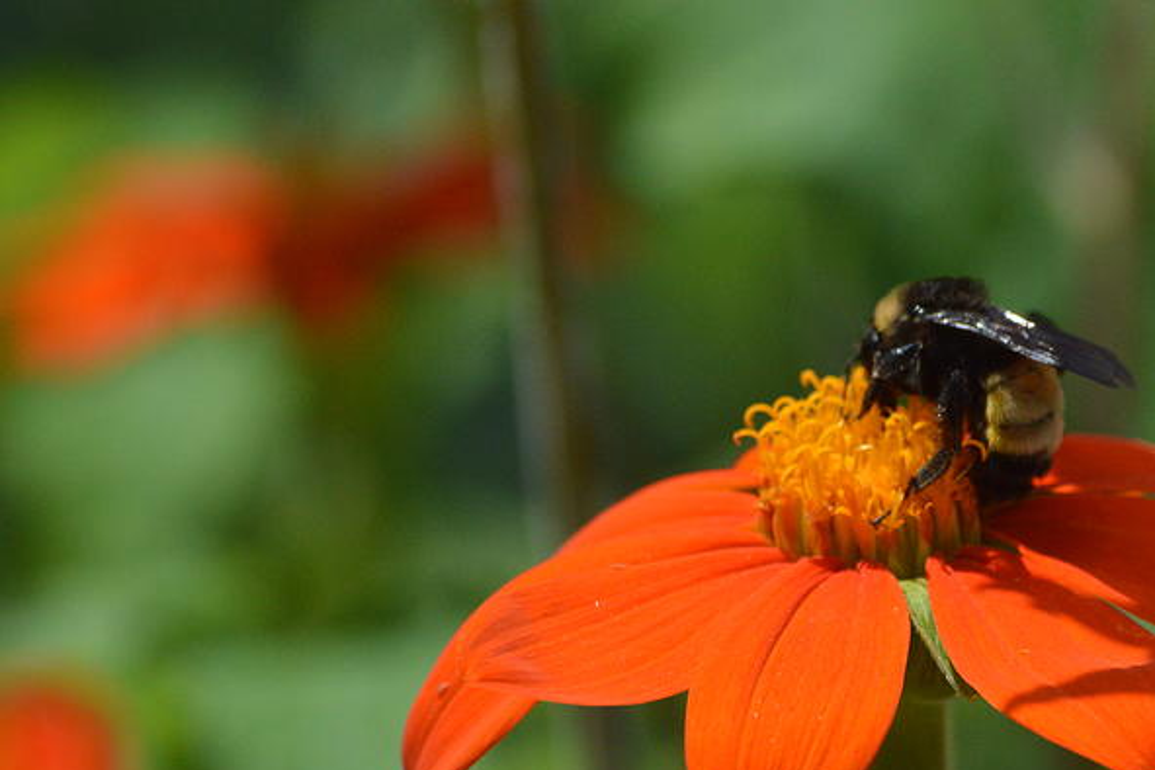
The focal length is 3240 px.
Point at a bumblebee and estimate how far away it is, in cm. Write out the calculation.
Location: (978, 378)
Edges: (874, 315), (1062, 428)
Apparent size = sqrt((1062 - 874)^2 + (428 - 315)^2) = 219 px
Physical size ≈ 1.5 cm
Depth = focal length * physical size / apparent size = 3240 * 1.5 / 219 = 22.2 cm
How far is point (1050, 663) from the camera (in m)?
0.203
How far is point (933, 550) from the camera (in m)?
0.224
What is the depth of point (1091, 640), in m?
0.207
